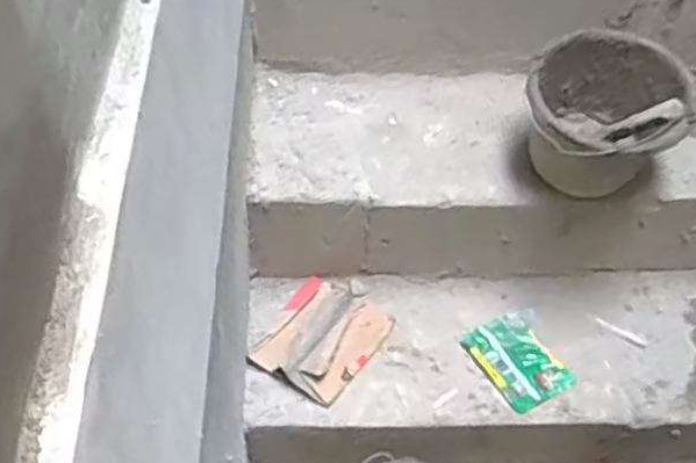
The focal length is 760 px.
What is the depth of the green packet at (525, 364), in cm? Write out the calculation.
Edge pixels: (485, 322), (549, 401)
Physical span ≈ 16.4 cm
Span in pixels = √((549 - 485)² + (401 - 322)²) = 102 px
Distance = focal length · physical span / span in pixels = 760 · 16.4 / 102 = 122.2 cm
